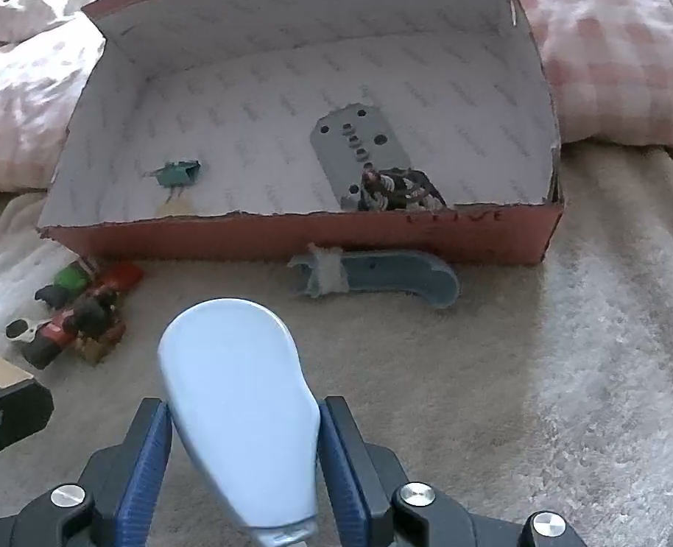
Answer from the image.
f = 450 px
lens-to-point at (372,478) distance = 8.4 centimetres
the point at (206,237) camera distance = 21.0 centimetres
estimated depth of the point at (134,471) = 7.8 centimetres
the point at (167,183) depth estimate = 26.4 centimetres
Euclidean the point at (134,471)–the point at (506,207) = 15.0 centimetres
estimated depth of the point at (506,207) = 16.3 centimetres
